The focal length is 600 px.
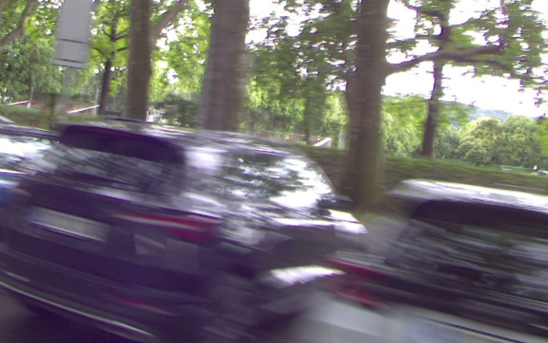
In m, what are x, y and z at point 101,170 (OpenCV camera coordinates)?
(-1.06, 0.00, 3.58)

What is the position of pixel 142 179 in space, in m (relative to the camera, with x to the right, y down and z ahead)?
(-0.78, 0.05, 3.49)

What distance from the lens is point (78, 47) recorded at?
9.85 metres

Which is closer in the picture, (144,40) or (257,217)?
(257,217)

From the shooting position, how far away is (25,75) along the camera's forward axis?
40481 millimetres

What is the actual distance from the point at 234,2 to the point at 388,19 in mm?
7398

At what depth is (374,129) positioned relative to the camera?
1452 centimetres

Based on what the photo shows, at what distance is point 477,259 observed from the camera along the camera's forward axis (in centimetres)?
405

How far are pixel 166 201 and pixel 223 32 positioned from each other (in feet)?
16.2

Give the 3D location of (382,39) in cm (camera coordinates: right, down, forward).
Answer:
(255, -304, 1444)

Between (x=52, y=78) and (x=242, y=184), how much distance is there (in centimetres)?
4076

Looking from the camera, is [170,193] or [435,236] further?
[170,193]

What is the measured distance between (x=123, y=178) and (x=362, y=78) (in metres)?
11.6

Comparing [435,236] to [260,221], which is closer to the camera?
[435,236]

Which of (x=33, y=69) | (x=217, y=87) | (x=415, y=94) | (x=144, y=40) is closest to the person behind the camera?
(x=217, y=87)

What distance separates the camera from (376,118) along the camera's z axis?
1451 centimetres

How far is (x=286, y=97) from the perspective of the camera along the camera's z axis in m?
26.7

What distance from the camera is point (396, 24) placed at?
17.2 metres

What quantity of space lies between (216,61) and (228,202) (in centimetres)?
457

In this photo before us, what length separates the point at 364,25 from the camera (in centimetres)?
1451

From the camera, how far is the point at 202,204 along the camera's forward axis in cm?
354

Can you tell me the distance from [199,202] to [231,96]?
4721mm

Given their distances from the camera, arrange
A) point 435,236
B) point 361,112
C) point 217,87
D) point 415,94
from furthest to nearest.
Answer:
point 415,94 → point 361,112 → point 217,87 → point 435,236
